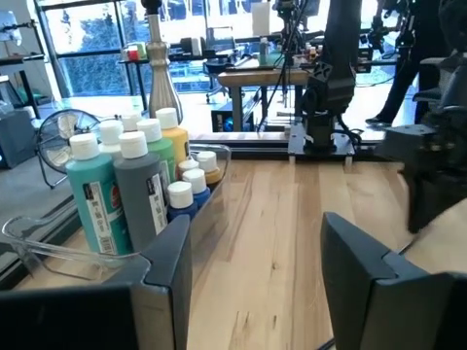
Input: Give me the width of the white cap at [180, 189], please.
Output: 2.7 centimetres.
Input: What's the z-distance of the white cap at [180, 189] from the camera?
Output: 35.0 centimetres.
